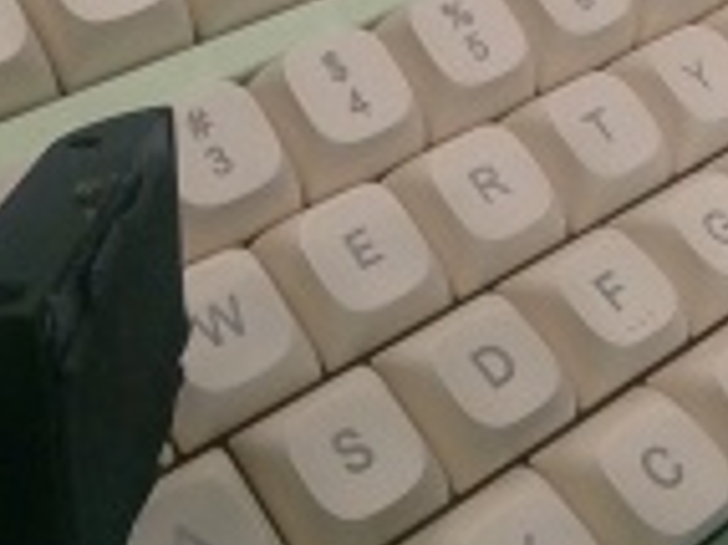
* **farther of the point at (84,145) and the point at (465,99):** The point at (465,99)
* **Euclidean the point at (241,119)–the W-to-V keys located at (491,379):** 0.041 meters
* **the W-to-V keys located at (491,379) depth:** 0.123 meters
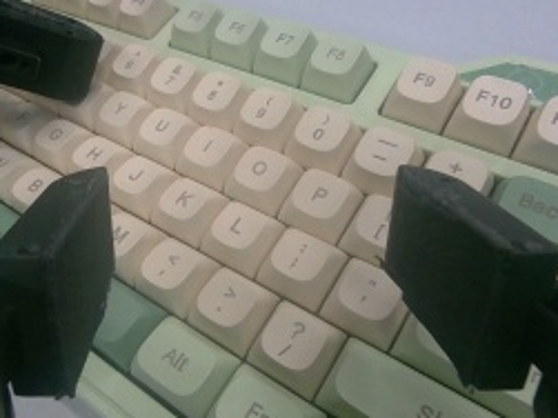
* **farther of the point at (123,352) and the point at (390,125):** The point at (390,125)
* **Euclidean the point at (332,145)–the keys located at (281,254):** 0.035 meters
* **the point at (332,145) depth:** 0.138 meters
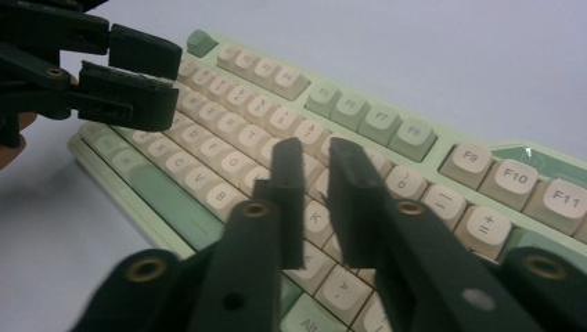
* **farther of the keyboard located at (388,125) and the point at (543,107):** The point at (543,107)
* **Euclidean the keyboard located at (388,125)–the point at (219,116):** 0.101 meters
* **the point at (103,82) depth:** 0.136 meters
